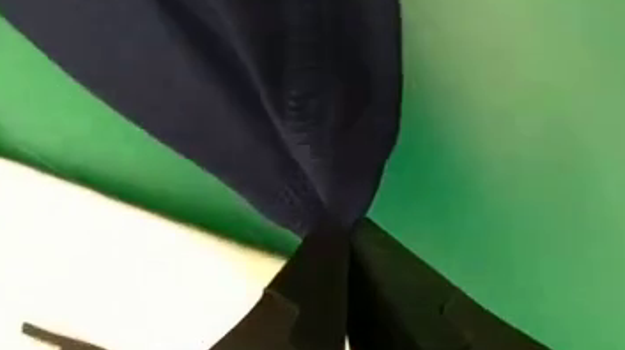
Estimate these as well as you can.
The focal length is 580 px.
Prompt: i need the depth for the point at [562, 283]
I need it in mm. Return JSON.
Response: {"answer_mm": 151}

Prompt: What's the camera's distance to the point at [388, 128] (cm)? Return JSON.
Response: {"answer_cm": 14.5}

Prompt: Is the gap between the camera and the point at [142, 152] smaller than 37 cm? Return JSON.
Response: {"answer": true}

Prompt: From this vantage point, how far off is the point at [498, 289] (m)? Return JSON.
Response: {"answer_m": 0.153}

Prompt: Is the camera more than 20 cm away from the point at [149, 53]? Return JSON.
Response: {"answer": false}

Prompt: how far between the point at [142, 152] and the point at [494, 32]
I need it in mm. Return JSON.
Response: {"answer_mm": 97}

